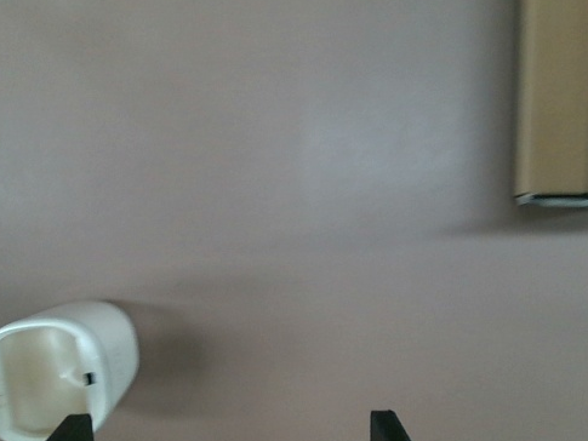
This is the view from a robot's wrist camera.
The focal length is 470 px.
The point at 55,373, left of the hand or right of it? Left.
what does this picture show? A slightly blurry wrist-camera view of a plain greyish-pink surface with an open white container at the lower left, part of a tan box-like object at the upper right, and dark gripper tips along the bottom edge.
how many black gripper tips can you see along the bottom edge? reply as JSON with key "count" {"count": 2}
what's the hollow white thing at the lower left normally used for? It looks like an open container, so it's for holding things.
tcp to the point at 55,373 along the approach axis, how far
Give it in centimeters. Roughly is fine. 32 cm.
